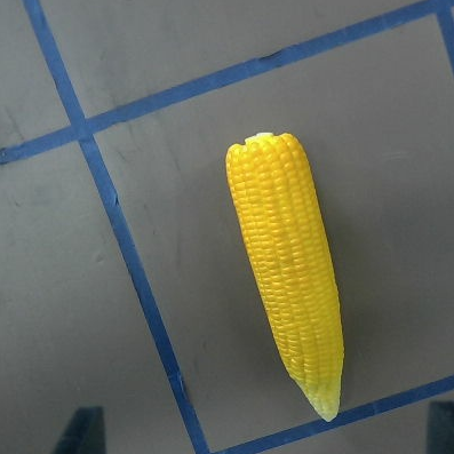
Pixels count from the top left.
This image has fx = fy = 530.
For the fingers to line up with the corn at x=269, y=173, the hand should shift 0.014 m to the right.
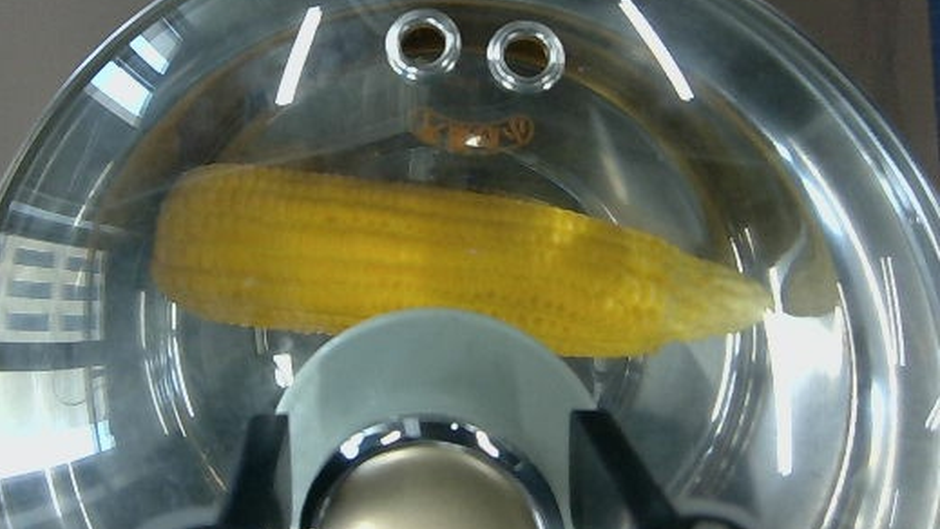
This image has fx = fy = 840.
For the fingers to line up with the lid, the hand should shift 0.028 m to the right.
